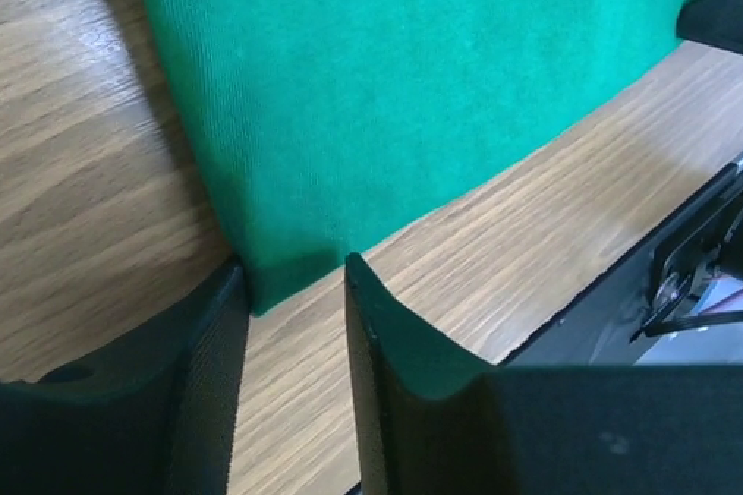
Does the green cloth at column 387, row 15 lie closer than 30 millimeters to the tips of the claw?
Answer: No
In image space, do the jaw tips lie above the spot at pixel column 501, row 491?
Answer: Yes
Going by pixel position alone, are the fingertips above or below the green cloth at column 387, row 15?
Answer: Below
